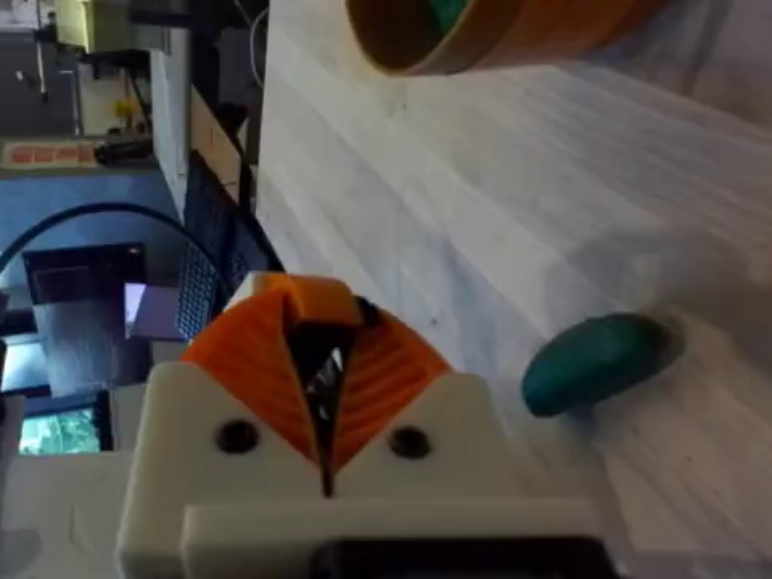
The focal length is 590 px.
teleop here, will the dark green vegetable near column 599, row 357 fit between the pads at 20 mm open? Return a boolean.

False

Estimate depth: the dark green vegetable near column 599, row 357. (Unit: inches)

The dark green vegetable near column 599, row 357 sits 9.9 in from the camera.

